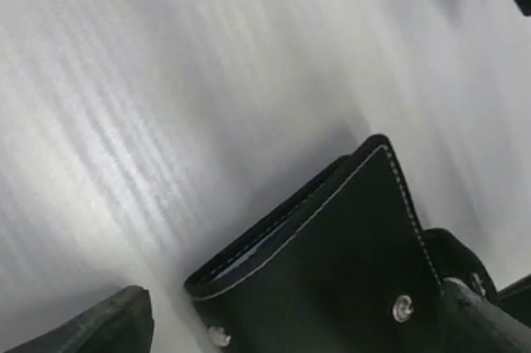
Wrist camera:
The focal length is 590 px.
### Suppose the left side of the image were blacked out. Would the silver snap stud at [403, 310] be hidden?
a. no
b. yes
a

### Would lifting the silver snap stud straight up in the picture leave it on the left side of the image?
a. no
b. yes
a

